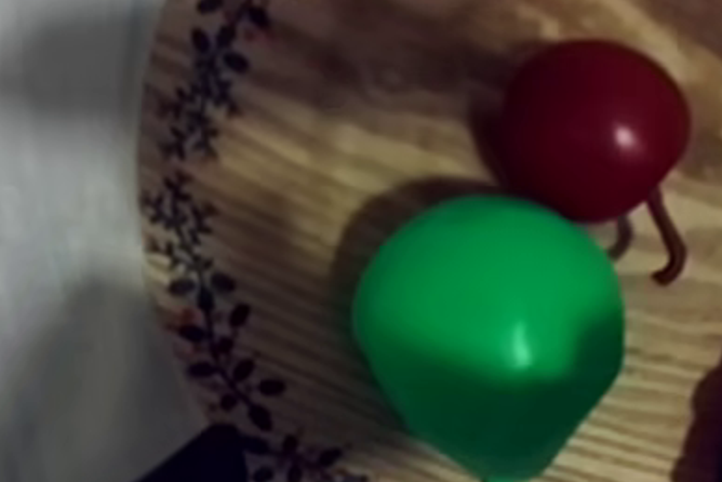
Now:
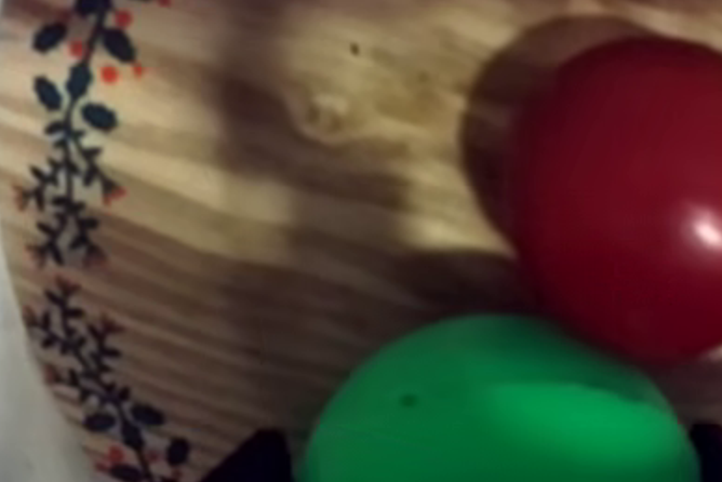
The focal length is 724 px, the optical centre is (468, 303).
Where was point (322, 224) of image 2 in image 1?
[375, 153]
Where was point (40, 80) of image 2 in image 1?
[196, 31]
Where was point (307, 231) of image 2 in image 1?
[364, 158]
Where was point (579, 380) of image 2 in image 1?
[547, 212]
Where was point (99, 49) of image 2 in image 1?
[244, 18]
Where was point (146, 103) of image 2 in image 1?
[272, 58]
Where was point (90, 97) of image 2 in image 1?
[231, 48]
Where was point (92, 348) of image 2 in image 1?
[191, 225]
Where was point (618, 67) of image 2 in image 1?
[573, 46]
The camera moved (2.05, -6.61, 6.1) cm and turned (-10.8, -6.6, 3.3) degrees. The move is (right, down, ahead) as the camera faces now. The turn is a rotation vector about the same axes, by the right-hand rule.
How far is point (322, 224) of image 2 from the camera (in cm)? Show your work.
In image 1: (375, 153)
Lens distortion: small
Without the rotation = (375, 153) rotated by (10.8, 6.6, -3.3) degrees = (443, 9)
Shift in y = 9 - 224 = -215 px
Pixels from centre = 9 - 303 = -294 px
Depth = (focal length × move down - pixels from centre × move ahead) / shift = (724 × (-6.61) - (-294) × 6.1) / (-215) = (-4785.64 - (-1793.4)) / (-215) = -2992.24 / (-215) = 13.9 cm
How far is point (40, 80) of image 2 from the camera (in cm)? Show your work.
In image 1: (196, 31)
Lens distortion: too large to triangulate
Depth ≈ 11.8 cm
